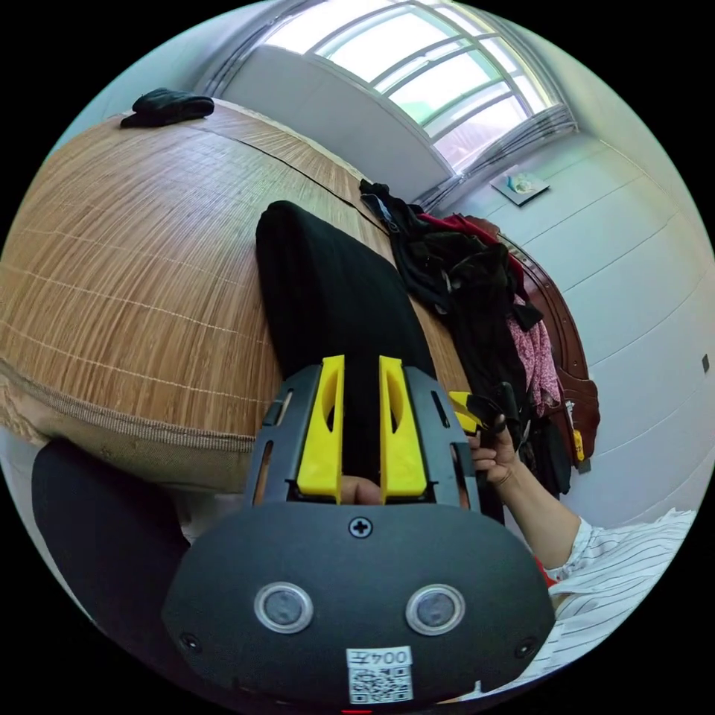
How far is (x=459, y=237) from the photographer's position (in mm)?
715

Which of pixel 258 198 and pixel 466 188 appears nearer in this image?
pixel 258 198

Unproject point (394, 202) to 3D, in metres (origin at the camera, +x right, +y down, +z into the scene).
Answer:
(0.136, -0.663, 0.711)

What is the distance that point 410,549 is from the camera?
4.0 cm

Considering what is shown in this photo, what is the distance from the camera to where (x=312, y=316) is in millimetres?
192

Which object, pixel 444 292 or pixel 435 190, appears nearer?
pixel 444 292

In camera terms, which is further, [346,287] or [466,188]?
[466,188]

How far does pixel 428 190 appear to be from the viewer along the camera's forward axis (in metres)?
1.816

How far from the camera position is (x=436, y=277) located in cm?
70.4

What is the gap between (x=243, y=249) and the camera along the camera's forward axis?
0.238 metres

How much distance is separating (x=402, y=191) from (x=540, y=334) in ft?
6.913

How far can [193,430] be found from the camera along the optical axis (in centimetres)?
13.2

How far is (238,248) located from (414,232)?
0.735 metres

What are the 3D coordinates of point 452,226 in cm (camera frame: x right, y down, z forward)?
(39.5, -59.9, 74.8)

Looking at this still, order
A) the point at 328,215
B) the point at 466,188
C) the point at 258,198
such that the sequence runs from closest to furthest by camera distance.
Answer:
the point at 258,198, the point at 328,215, the point at 466,188

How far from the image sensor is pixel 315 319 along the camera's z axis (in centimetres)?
19.1

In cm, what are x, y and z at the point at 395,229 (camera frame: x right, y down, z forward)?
(13.6, -52.9, 72.5)

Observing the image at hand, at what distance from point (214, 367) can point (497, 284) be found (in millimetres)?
800

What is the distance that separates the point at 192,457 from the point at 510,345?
880mm

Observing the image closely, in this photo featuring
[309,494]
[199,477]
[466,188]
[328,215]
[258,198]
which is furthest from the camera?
[466,188]

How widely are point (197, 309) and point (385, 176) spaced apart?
2.447 m

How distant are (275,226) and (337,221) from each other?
346mm

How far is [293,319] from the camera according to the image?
20.7cm
